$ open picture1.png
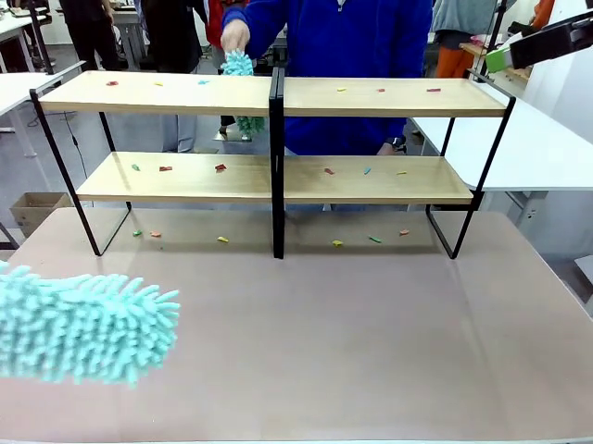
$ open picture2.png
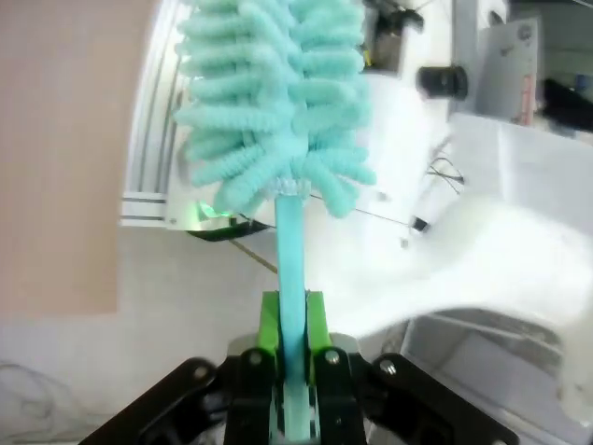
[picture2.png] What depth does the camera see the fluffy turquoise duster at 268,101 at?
10.5 centimetres

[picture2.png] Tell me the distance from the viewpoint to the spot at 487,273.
24.0 centimetres

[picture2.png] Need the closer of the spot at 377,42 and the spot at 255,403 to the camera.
the spot at 255,403

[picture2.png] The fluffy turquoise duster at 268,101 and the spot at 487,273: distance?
22.6 centimetres

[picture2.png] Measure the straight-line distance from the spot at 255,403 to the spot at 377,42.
81.4 centimetres

